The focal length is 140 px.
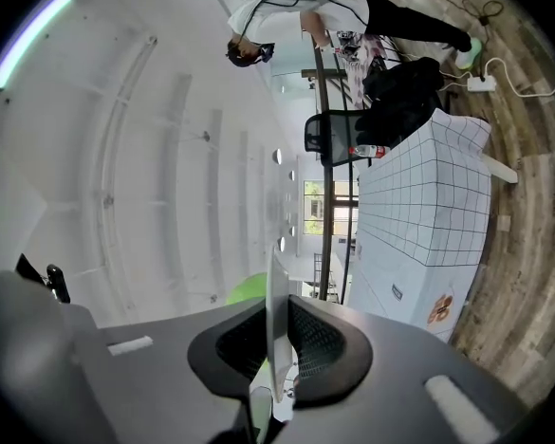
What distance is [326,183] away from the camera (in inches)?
46.27

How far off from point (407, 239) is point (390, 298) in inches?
10.90

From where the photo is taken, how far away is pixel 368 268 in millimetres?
772

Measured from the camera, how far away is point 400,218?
0.462 metres

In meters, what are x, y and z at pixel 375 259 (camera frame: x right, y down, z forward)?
(0.546, 0.210, 0.691)

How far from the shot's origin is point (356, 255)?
3.397 ft

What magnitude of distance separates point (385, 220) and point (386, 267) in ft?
0.732

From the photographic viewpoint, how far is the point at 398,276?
441 mm

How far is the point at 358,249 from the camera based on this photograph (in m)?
1.002

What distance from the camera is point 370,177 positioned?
2.528 ft

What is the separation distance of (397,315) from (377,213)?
0.516 meters

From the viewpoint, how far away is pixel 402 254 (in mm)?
435

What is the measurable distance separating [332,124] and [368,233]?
872 millimetres

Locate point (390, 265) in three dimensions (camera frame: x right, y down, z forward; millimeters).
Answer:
(502, 193, 521)

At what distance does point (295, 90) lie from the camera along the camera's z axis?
3.403 metres

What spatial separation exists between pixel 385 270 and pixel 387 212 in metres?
0.281

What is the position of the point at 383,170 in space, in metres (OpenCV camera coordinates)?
(0.530, -0.262, 0.593)

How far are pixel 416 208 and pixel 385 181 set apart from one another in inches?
10.86
